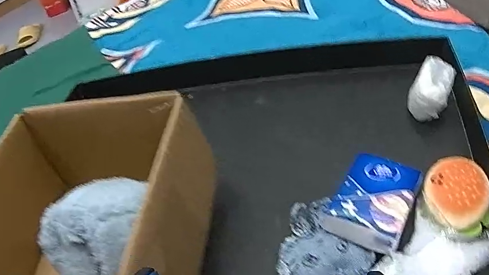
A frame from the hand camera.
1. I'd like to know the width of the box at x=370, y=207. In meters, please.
0.051
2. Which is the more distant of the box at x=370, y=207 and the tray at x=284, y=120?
tray
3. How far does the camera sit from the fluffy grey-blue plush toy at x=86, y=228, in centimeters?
23.5
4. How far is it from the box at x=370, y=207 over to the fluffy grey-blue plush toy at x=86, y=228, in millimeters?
176
